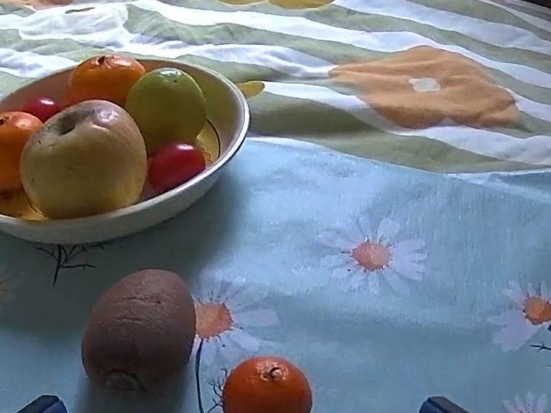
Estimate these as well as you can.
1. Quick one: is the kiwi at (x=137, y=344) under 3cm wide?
no
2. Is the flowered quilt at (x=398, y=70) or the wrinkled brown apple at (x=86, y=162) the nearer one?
the wrinkled brown apple
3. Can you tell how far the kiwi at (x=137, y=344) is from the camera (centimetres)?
23.2cm
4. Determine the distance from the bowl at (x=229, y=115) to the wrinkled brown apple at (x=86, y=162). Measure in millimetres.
119mm
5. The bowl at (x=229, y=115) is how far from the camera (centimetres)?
36.3cm
